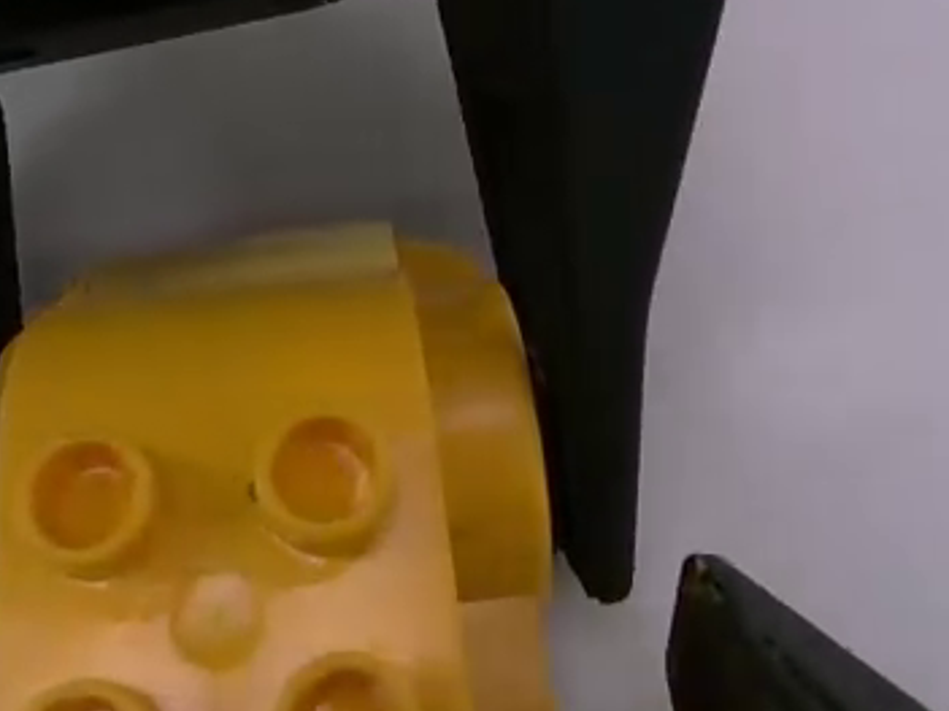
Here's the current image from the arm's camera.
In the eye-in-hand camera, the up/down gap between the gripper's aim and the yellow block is 2.5 centimeters up.
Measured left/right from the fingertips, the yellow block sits 0.5 centimeters to the left.
